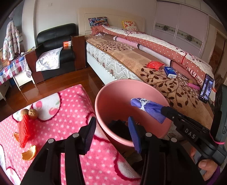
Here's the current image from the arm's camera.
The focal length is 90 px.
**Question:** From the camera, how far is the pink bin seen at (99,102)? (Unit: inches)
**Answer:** Depth: 9.0 inches.

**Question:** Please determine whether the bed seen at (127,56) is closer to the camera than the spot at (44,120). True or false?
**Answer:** False.

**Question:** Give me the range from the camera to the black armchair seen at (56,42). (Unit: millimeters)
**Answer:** 1062 millimeters from the camera.

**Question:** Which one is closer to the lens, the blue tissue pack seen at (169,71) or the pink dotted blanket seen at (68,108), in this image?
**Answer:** The closer one is the pink dotted blanket.

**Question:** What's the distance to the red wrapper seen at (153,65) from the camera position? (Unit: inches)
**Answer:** It's about 16.4 inches away.

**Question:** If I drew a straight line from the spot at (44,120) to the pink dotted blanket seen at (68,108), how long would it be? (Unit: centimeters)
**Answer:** Looks like 8.7 centimeters.

